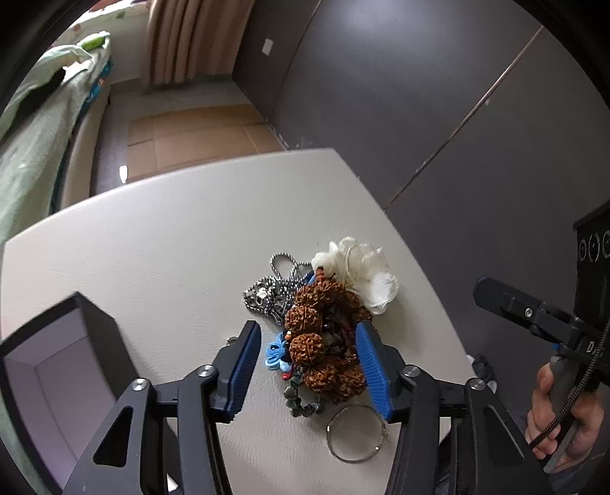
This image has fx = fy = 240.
The spot at (350, 128) or the spot at (171, 286): which one is nearer the camera?
That's the spot at (171, 286).

Between the spot at (223, 293) and the spot at (485, 321), how much farther out is the latter (meters)?
Depth difference is 0.312 metres.

Tell me the distance from the camera to the spot at (256, 89). Use meters.
0.977 metres or so.

How do the spot at (337, 461) and the spot at (138, 195) compare, which is closer to the camera?
The spot at (337, 461) sits closer.

Could you tell me how far apart the spot at (350, 128) and the spot at (171, 286) really are (meters)?
Around 0.706 metres, point to point.

Let me check the distance from the spot at (138, 195) to the spot at (223, 293). Use meters.
Best guess: 0.125 metres.

